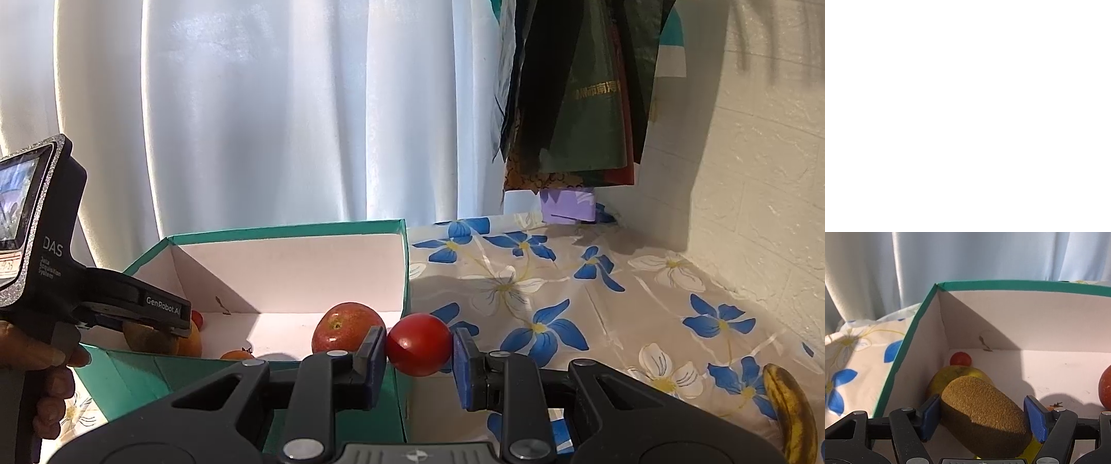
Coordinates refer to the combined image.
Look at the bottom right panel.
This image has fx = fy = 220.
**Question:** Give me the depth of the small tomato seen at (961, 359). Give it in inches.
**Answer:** 10.5 inches.

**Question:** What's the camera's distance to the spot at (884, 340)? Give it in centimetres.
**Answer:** 34.2 centimetres.

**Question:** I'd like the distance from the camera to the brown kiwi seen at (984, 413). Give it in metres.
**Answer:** 0.123 metres.

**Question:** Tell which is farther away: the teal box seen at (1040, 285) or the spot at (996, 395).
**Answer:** The teal box seen at (1040, 285).

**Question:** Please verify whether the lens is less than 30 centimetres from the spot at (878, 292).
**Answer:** No.

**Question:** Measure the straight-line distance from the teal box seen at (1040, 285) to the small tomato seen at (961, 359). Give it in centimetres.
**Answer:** 12.8 centimetres.

